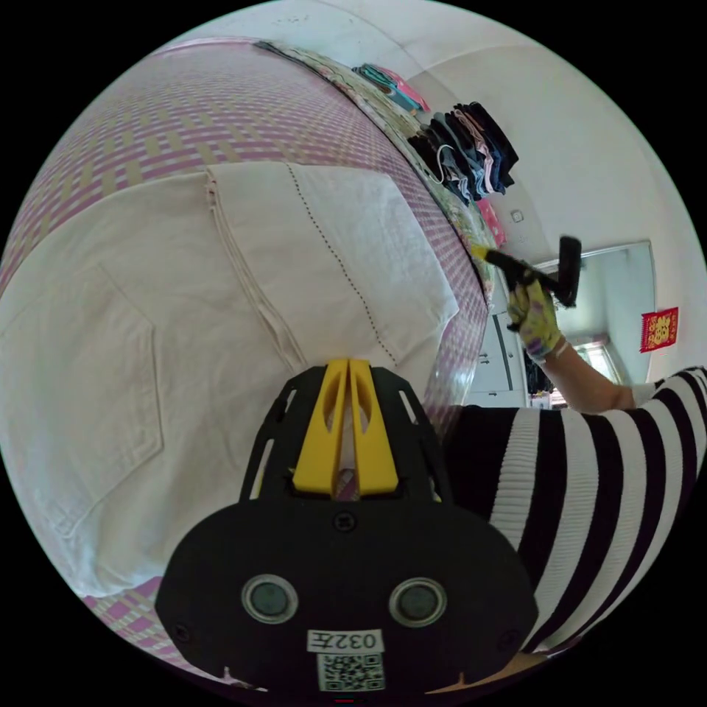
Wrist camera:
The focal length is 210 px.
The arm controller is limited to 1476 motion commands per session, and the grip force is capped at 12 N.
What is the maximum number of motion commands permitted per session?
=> 1476 motion commands
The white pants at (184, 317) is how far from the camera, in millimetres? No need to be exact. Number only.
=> 87
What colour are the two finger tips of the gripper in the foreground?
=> The finger tips of the gripper are yellow.
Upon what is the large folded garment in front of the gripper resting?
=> A checked cloth
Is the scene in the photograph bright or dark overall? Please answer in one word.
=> Bright
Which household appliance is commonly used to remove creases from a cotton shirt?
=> A clothes iron
